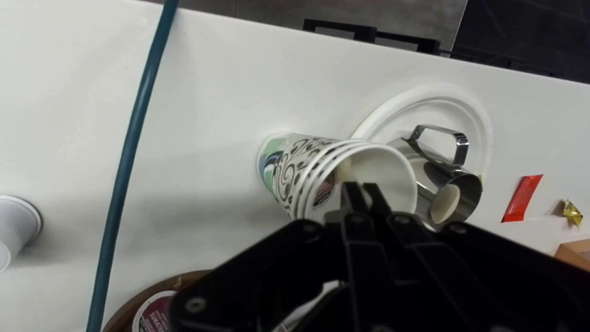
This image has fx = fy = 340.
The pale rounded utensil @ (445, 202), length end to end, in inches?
1.4
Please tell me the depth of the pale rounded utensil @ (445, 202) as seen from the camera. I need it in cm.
28.9
